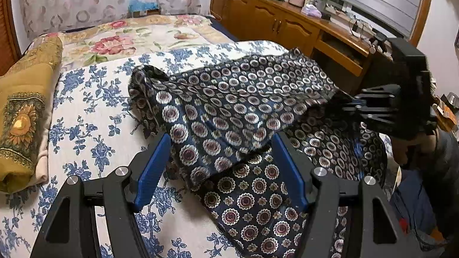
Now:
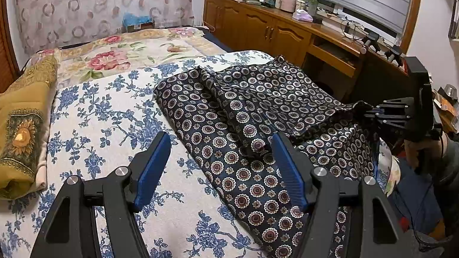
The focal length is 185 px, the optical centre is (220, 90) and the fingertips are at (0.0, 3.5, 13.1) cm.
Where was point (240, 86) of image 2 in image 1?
[257, 75]
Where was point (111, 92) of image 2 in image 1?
[120, 76]
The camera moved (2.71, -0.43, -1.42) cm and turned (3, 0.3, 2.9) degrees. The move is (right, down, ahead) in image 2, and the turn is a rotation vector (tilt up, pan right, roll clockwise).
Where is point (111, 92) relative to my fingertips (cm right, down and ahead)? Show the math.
Same point in image 1: (120, 76)
Lens distortion: too large to triangulate
Estimated depth ≈ 29.0 cm
Right of the camera ≈ -19.6 cm
Down from the camera ≈ 0.4 cm
Offset = (right, down, depth) - fingertips = (-19.6, 0.4, 29.0) - (0.0, 3.5, 13.1) = (-19.6, -3.1, 15.9) cm
Between the fingers? no
